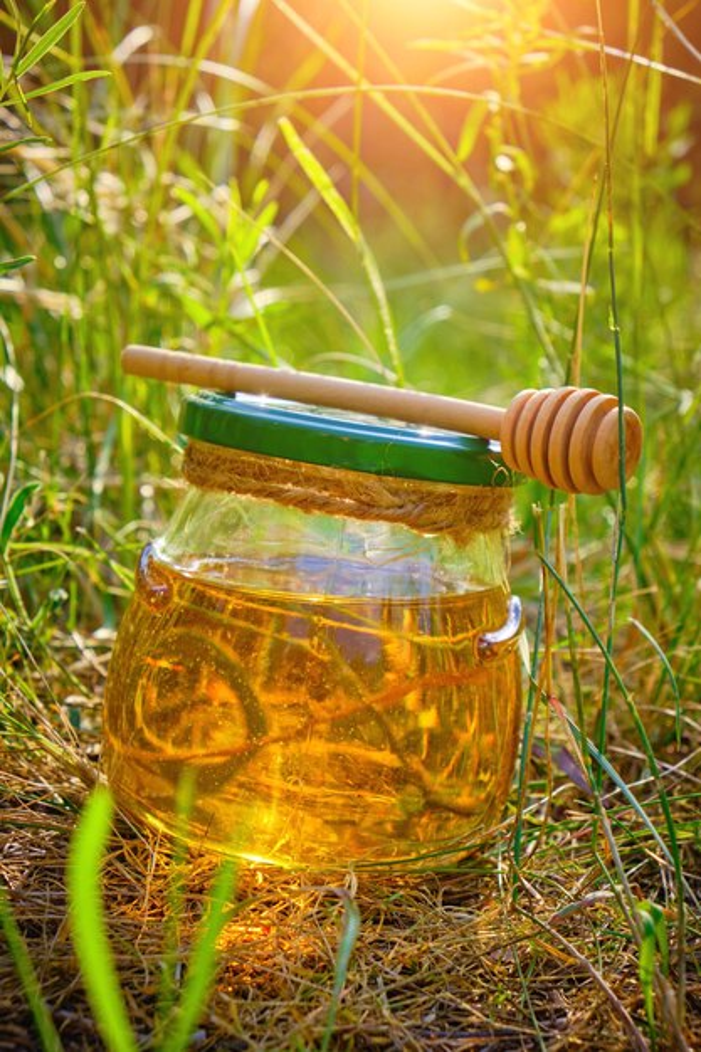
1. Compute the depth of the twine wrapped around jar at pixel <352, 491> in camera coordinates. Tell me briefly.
About 43.1 cm.
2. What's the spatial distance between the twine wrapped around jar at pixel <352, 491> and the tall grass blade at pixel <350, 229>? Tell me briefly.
About 12.7 cm, straight-line.
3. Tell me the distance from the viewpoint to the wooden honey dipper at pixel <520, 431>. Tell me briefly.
Roughly 41.3 cm from the viewpoint.
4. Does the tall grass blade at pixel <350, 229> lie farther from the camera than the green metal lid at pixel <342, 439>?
yes
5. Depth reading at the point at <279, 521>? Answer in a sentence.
I'd estimate 44.4 cm.
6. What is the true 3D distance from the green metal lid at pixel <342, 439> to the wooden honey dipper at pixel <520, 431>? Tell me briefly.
4.3 cm
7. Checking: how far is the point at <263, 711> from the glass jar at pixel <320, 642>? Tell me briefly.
About 2.2 cm, straight-line.
